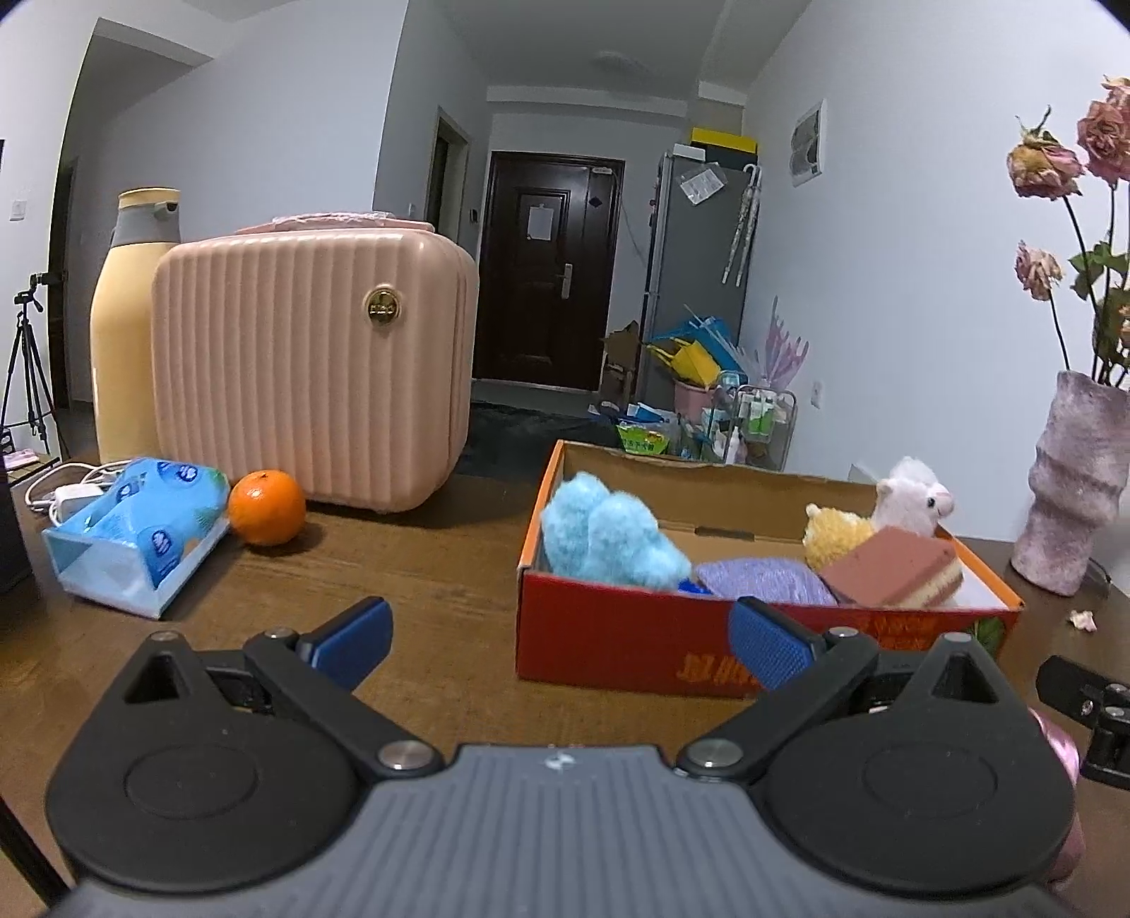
If the arm slides the blue tissue pack at (127, 553) to the left in the image, does that move it away from or toward the blue fluffy toy at (598, 537)?
Answer: away from
Of the blue fluffy toy at (598, 537) or the blue tissue pack at (127, 553), which one would someone be wrong to call the one on the right in this photo?
Answer: the blue tissue pack
If someone blew on the tall yellow bottle at (147, 231) from the side facing away from the middle of the photo, which way would it drift in the image, left or right?
Answer: right
If this image loads line by line from the top down, which of the blue tissue pack at (127, 553) or the tall yellow bottle at (147, 231) appears on screen first?
Answer: the tall yellow bottle
